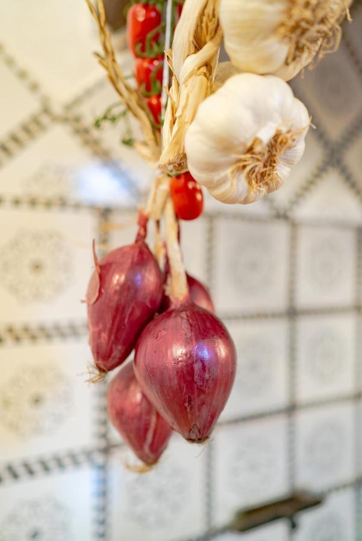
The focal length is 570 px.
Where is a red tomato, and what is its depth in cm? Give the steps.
Pixel: (143, 29)
Edges: (142, 3), (145, 55)
Size in pixels = sqrt((145 - 142)^2 + (55 - 3)^2) = 52 px
Physical size: about 3.6 cm
Depth = focal length * physical size / size in pixels = 570 * 3.6 / 52 = 39.5 cm
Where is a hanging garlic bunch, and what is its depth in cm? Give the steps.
Pixel: (246, 138)
Edges: (210, 193), (283, 82)
Size in pixels = sqrt((283 - 210)^2 + (193 - 82)^2) = 133 px
Physical size: about 6.1 cm
Depth = focal length * physical size / size in pixels = 570 * 6.1 / 133 = 26.1 cm
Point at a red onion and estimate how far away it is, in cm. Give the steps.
Pixel: (121, 300)
Edges: (101, 371), (146, 218)
Size in pixels = sqrt((146 - 101)^2 + (371 - 218)^2) = 159 px
Physical size: about 9.4 cm
Depth = focal length * physical size / size in pixels = 570 * 9.4 / 159 = 33.7 cm
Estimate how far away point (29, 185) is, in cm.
57.6
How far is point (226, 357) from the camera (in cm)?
31.1
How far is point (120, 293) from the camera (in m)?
0.331
